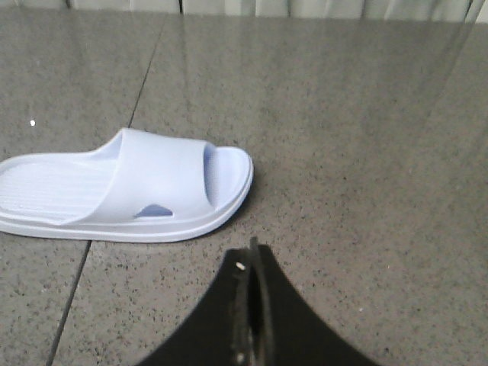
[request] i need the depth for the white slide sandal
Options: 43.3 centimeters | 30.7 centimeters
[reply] 30.7 centimeters
